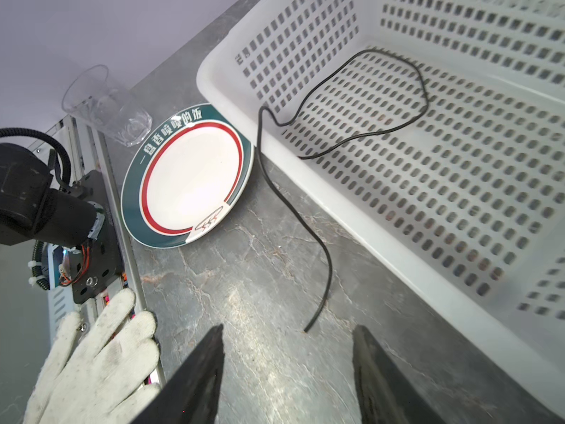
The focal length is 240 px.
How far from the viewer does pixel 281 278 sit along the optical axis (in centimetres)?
24.2

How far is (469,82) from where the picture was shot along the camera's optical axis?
244mm

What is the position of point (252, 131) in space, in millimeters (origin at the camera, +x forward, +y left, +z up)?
(180, 23, 58)

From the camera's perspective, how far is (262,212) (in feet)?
0.908

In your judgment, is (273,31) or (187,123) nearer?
(273,31)

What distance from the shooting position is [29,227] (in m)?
0.262

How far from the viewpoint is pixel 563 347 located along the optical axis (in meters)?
0.118

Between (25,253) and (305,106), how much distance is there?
484mm

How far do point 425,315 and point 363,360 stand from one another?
156mm

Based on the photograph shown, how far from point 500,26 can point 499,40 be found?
0.037 ft

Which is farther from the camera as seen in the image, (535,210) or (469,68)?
(469,68)

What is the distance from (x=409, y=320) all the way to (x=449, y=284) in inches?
4.17

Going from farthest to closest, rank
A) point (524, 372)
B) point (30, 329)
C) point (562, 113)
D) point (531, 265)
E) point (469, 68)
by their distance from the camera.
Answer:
point (30, 329) > point (469, 68) > point (562, 113) > point (531, 265) > point (524, 372)

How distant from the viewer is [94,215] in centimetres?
33.3

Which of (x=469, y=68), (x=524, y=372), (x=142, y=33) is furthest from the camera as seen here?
(x=142, y=33)

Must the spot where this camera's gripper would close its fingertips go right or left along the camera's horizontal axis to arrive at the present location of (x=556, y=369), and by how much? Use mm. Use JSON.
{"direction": "right", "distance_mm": 103}

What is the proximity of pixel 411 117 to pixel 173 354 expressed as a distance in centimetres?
34.2

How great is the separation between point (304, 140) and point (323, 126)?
28 millimetres

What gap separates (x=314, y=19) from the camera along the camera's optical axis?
0.267m

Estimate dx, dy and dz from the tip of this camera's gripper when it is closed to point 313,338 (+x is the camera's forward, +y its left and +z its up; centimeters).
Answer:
(11.9, -2.7, -5.7)

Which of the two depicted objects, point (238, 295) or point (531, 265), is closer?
point (531, 265)

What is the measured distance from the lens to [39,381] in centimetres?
28.1

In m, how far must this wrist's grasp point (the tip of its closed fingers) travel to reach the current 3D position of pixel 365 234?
0.065

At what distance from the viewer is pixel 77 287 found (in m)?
0.315

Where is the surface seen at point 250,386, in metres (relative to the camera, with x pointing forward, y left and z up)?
(0.218, 0.028, -0.146)

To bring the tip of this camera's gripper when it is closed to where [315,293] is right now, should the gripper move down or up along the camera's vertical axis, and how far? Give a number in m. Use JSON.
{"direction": "down", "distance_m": 0.025}

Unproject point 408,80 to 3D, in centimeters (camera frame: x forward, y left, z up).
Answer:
(26.8, -14.6, 14.3)
